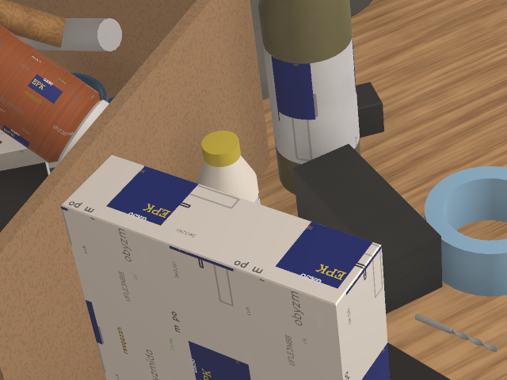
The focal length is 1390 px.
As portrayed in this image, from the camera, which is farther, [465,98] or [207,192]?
[465,98]

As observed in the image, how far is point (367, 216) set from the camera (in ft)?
3.735

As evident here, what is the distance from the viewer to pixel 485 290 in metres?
1.133

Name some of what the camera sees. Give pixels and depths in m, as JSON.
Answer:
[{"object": "block", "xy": [372, 217], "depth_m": 1.137}, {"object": "jar", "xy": [43, 100], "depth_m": 1.048}]

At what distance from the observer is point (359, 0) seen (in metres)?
1.447

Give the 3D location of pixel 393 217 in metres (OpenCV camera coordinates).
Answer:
(0.114, 0.022, 1.134)

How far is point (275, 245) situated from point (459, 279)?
14.39 inches

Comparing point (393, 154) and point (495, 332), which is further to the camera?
point (393, 154)

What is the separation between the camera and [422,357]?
109.5 centimetres

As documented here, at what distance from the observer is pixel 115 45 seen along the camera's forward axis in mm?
1137

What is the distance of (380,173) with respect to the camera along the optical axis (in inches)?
49.81

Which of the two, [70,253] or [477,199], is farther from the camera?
[477,199]

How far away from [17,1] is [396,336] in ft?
1.552

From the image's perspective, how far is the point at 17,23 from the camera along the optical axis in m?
1.116

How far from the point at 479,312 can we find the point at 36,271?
1.226ft

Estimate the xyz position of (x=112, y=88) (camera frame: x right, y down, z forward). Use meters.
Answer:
(-0.132, -0.095, 1.305)

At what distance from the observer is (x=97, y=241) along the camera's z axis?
0.859 meters

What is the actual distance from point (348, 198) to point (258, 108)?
137mm
